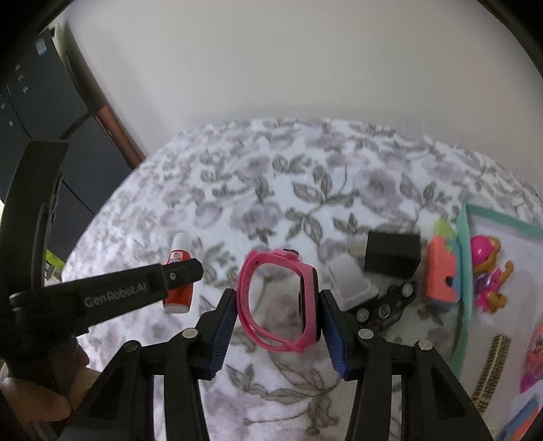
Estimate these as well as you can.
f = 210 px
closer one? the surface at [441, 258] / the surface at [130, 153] surface at [441, 258]
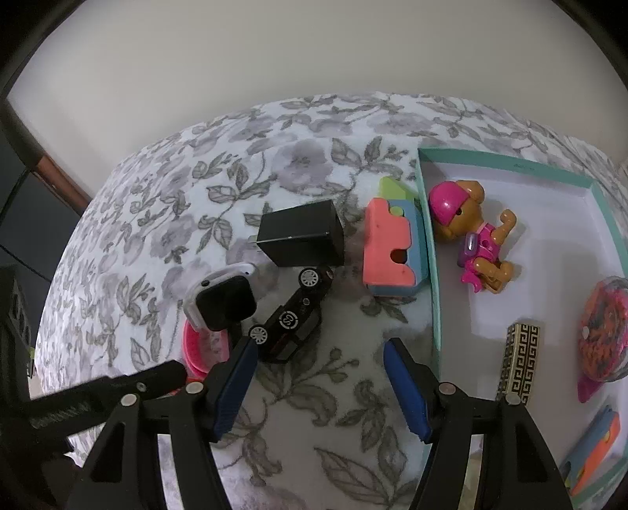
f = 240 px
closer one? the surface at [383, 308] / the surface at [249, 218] surface at [383, 308]
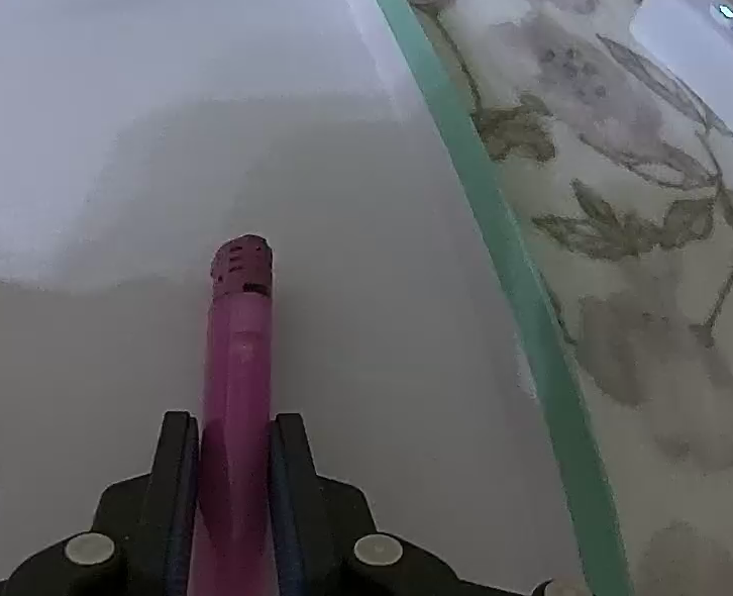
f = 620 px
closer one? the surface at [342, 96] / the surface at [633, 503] surface at [633, 503]
